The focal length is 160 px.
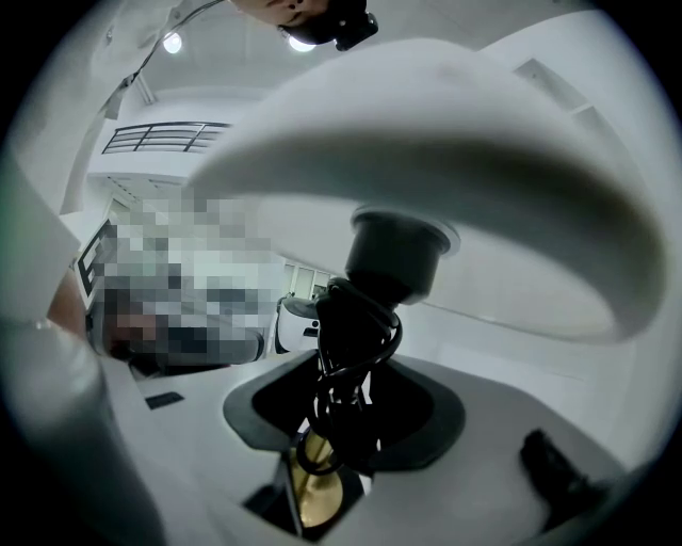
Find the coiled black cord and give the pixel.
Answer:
[343, 363]

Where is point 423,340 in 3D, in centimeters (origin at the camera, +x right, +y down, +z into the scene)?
(32.9, 28.3, 58.9)

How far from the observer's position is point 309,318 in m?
1.269

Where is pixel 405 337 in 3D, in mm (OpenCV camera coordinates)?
(234, 247, 556)

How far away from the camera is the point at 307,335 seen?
124.7 cm

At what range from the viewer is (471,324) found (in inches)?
19.22

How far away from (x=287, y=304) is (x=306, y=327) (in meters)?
0.274

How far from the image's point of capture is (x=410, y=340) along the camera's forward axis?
1.853 feet

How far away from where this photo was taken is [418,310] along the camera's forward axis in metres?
0.589

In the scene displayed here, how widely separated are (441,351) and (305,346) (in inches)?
39.60

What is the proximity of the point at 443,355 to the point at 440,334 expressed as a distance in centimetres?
9.1

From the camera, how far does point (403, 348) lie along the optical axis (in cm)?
54.9

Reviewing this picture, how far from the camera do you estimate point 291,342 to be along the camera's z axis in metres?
1.199

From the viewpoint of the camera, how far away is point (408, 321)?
0.567m
